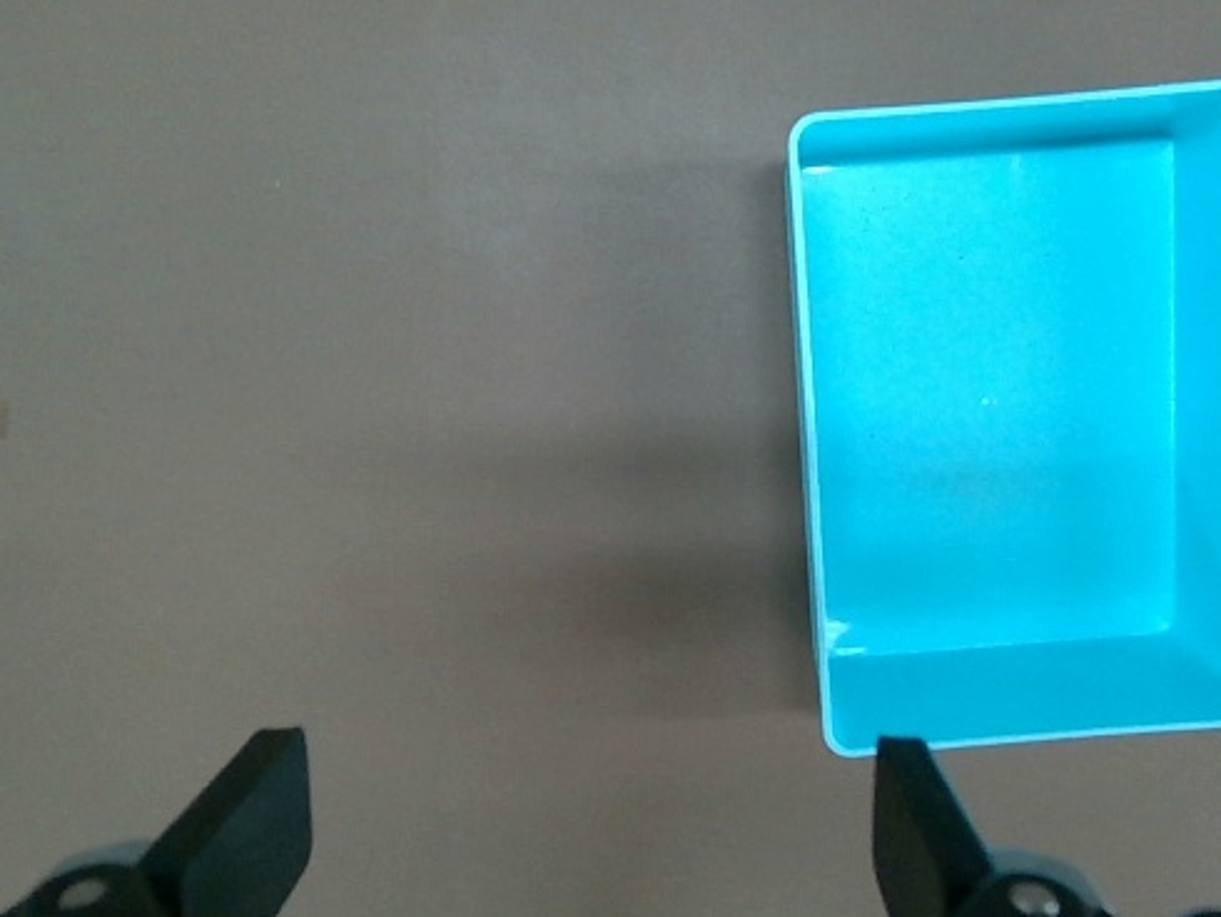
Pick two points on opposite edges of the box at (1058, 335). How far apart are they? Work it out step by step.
Actual span ~ 32.3 cm
Edge pixels: (1044, 98), (1082, 735)
Span in the image = sqrt((1082 - 1044)**2 + (735 - 98)**2) = 638 px
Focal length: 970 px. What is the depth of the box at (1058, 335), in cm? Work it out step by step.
Depth = focal length * actual span / span in the image = 970 * 32.3 / 638 = 49.1 cm
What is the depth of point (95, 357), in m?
0.564
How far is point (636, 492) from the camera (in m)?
0.573
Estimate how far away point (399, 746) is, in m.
0.598
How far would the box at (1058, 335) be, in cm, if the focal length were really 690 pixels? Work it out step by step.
Depth = focal length * actual span / span in the image = 690 * 32.3 / 638 = 34.9 cm
